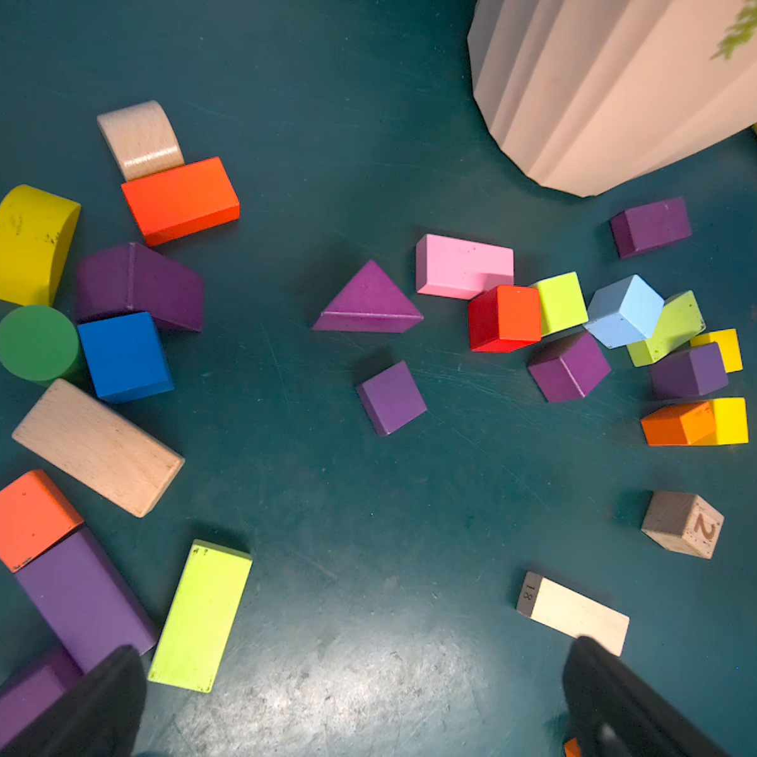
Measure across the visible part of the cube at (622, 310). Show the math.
Physical span ≈ 3.8 cm
Edge pixels: (611, 284), (635, 341)
Span in pixels = √((635 − 611)² + (341 − 284)²) = 62 px
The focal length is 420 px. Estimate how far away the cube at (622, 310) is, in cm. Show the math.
Depth = focal length × physical span ÷ span in pixels = 420 × 3.8 ÷ 62 = 25.7 cm
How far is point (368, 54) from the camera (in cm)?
25.6
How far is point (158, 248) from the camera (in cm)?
21.6
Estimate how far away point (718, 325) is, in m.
0.334
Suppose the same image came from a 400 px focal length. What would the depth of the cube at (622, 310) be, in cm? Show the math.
Depth = focal length × physical span ÷ span in pixels = 400 × 3.8 ÷ 62 = 24.5 cm
